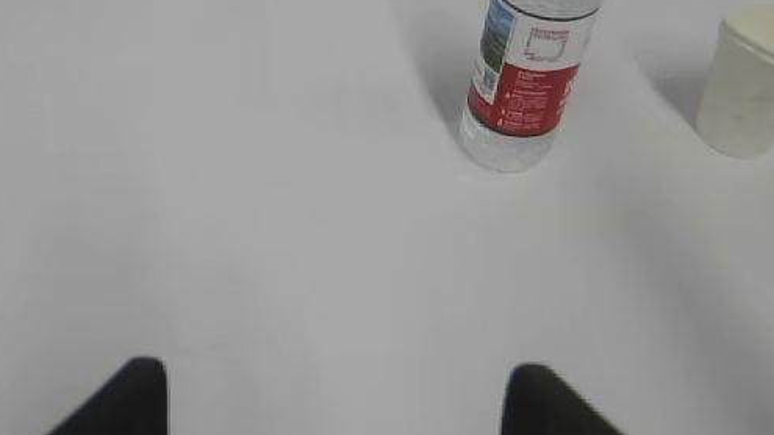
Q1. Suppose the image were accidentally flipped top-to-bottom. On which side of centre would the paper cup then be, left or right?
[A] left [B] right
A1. B

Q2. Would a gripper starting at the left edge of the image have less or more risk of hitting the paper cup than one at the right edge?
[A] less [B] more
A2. A

